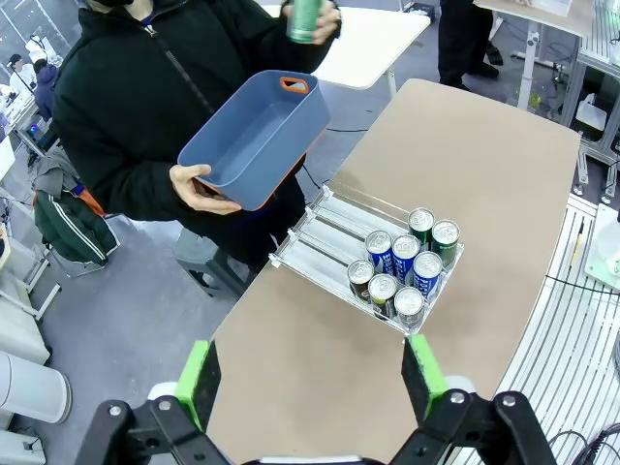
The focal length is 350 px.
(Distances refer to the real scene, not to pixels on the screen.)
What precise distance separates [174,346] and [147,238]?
2.805 feet

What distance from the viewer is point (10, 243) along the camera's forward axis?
7.232ft

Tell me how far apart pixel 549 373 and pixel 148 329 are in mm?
1999

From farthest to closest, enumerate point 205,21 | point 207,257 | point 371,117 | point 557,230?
1. point 371,117
2. point 207,257
3. point 557,230
4. point 205,21

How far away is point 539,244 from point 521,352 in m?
0.257

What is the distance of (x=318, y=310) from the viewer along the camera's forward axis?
756 millimetres

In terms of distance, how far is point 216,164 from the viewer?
70.6 cm

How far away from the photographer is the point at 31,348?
5.781ft

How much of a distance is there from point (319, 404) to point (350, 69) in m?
1.089

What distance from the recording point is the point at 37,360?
71.48 inches

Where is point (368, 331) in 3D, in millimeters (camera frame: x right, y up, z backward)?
(118, -202, -702)

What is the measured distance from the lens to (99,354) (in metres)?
1.889

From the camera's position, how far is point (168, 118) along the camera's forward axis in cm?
65.9

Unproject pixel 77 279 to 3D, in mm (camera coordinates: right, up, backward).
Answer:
(-1838, -350, -2283)

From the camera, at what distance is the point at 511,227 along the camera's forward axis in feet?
2.362

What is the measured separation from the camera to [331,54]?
4.117 ft

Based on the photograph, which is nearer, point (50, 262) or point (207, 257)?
point (207, 257)

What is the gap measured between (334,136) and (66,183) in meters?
1.784

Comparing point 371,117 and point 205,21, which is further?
point 371,117

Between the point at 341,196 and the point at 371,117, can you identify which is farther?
the point at 371,117

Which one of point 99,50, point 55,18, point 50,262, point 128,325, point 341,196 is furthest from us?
point 55,18

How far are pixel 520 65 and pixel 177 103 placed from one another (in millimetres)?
2718

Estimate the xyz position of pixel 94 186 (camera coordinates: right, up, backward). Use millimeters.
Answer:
(-471, 105, -649)
